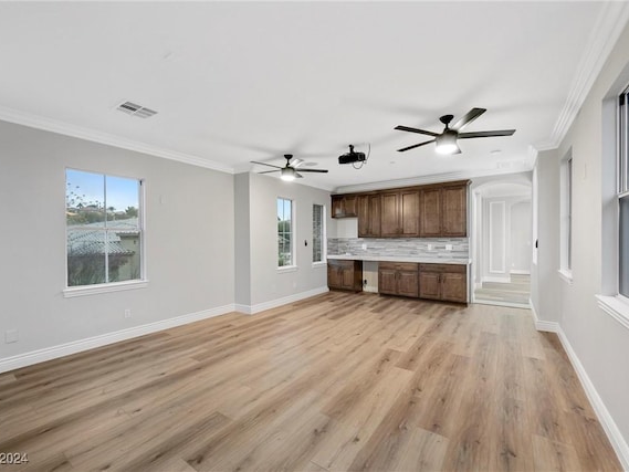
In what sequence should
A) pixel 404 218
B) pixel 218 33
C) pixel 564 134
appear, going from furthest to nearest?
pixel 404 218, pixel 564 134, pixel 218 33

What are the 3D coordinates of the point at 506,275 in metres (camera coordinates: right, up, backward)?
(5.88, -1.21, -8.68)

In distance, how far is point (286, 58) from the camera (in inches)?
85.2

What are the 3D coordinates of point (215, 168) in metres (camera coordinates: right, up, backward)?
(-1.79, 1.22, -5.22)

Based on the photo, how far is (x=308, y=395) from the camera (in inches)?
101

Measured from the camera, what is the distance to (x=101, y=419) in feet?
7.47

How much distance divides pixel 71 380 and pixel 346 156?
13.3ft

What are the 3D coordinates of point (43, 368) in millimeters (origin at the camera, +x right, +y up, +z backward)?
(-2919, -1430, -3162)

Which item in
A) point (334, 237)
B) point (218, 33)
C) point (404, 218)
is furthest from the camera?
point (334, 237)

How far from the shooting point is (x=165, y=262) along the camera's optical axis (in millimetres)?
4492

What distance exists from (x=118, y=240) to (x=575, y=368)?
18.6 ft

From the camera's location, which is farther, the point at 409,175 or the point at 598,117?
the point at 409,175

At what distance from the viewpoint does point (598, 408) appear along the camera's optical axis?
2159 mm

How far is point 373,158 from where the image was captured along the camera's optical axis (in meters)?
4.87

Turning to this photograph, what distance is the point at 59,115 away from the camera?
322cm

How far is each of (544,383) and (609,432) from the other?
2.54 feet

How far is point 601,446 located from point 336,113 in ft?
11.2

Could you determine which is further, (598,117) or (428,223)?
(428,223)

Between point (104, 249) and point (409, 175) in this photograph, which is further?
point (409, 175)

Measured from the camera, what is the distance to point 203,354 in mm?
3516

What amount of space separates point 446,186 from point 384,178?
4.31ft

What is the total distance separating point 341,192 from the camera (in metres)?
7.53

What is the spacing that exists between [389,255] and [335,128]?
4269mm
